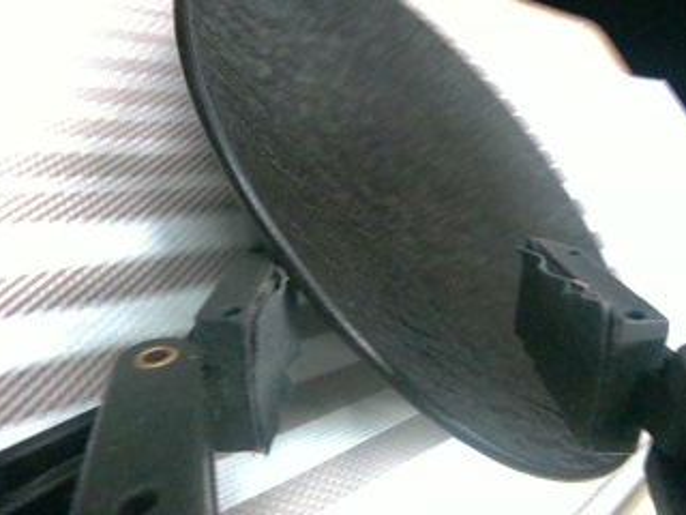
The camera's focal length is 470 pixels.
Of the spot at pixel 481,254 and the spot at pixel 314,402, nearest the camera position is the spot at pixel 314,402.
Between the spot at pixel 314,402 and the spot at pixel 646,359, the distance is 89 mm.
The camera depth at the spot at pixel 9,265 is 114 mm.
The depth of the spot at pixel 545,65 is 340 mm.
The estimated depth of the spot at pixel 599,301 from the camera is 76 mm.
In the real scene, the spot at pixel 481,254 and the spot at pixel 260,284 are separated by 127 mm, point to point.
The camera sees the spot at pixel 646,359 at a depth of 72 mm.
The spot at pixel 260,284 sits 83 mm from the camera.
